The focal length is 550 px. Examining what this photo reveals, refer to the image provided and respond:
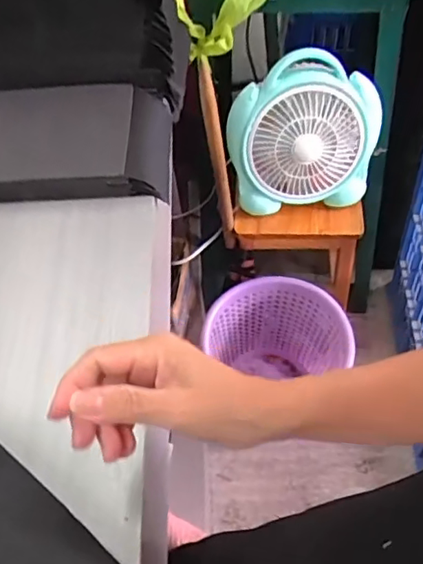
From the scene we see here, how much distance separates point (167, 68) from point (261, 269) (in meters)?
0.823

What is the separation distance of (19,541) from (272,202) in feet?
2.444

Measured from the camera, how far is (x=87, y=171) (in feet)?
2.454

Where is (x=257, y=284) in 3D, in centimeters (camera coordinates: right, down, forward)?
(8.9, 1.0, 105.7)

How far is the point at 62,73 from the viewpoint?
2.250 feet

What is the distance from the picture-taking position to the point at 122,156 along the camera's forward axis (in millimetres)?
736

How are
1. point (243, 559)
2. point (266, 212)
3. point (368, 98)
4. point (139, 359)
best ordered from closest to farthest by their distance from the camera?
point (139, 359), point (243, 559), point (368, 98), point (266, 212)

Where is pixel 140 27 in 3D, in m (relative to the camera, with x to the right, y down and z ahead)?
(-0.074, -0.264, 0.641)

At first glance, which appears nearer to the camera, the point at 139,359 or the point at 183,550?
the point at 139,359

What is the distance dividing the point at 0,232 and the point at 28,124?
20.0cm

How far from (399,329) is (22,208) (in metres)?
0.938

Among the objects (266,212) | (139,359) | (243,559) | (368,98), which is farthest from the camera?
(266,212)

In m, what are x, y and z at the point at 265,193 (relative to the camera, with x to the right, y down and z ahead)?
(0.092, -0.143, 0.961)

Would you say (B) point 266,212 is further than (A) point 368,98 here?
Yes

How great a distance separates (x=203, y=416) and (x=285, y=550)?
9.43 inches

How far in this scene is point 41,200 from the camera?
0.593 meters

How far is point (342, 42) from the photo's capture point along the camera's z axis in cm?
140.8

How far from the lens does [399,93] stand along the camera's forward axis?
1.008 meters

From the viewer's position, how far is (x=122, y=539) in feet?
1.269

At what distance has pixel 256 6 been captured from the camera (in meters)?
0.860

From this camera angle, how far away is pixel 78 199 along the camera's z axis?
595mm

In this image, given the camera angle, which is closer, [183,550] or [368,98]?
[183,550]

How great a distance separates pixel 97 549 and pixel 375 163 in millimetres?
863
